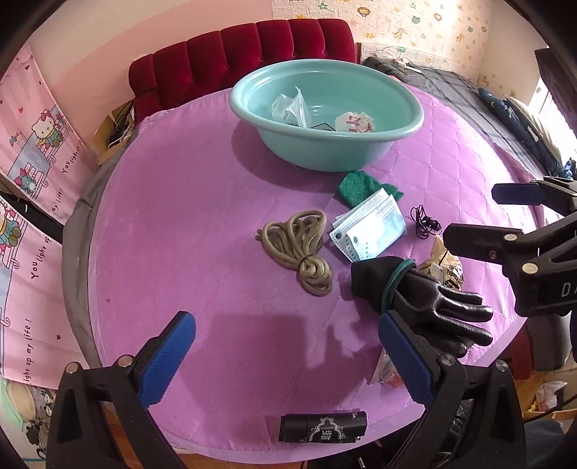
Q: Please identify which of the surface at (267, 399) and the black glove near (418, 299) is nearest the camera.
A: The black glove near (418, 299) is closer to the camera.
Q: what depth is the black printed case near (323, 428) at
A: It's 0.146 meters away.
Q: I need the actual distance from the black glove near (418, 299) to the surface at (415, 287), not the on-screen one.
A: It's about 0.012 meters.
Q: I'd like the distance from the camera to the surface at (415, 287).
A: Around 0.163 meters.
